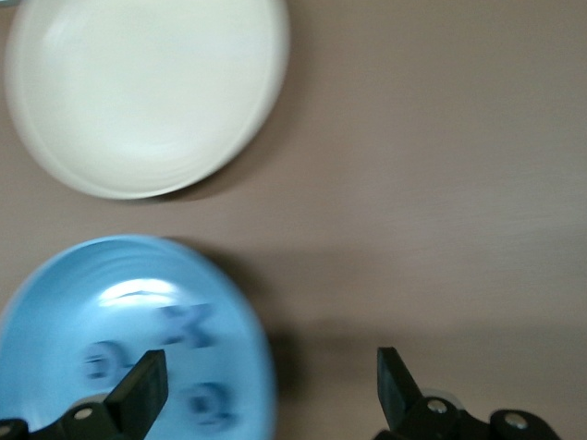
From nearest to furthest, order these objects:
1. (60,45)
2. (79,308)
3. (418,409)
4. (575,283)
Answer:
(418,409), (575,283), (79,308), (60,45)

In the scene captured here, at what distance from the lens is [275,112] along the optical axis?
24.3 cm

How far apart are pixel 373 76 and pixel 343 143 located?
0.160 feet

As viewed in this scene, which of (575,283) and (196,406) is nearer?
(575,283)

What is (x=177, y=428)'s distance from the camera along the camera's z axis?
0.23 meters

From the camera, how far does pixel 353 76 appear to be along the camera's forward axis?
0.773ft

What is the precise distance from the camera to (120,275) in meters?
0.25

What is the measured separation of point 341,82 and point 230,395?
0.22 meters

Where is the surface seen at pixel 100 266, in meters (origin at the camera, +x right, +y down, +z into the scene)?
(-0.133, 0.032, 0.245)

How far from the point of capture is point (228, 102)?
0.814 ft

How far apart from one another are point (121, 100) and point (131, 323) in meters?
0.16

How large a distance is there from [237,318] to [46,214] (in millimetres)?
175

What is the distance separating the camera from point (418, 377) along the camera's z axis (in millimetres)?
214

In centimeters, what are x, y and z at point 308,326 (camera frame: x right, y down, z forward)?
(0.9, 6.8, 22.8)

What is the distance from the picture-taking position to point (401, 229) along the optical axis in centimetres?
22.3

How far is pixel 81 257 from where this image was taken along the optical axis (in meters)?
0.24

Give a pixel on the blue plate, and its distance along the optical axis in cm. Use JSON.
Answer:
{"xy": [55, 304], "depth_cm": 24.8}
